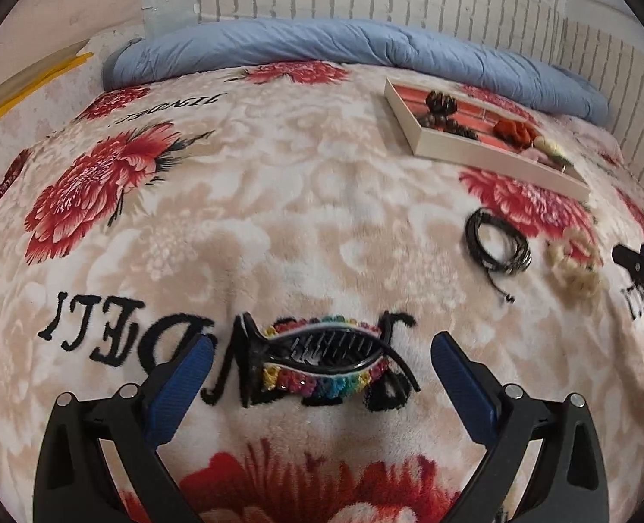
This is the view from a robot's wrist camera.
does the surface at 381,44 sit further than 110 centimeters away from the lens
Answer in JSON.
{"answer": false}
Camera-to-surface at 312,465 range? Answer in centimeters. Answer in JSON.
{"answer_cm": 9.3}
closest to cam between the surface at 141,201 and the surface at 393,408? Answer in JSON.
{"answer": "surface at 393,408"}
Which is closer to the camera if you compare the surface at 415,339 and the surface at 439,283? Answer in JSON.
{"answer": "surface at 415,339"}
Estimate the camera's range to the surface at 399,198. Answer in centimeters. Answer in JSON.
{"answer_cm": 21.4}
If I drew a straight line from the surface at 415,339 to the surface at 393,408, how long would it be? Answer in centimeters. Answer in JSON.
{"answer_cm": 4.2}
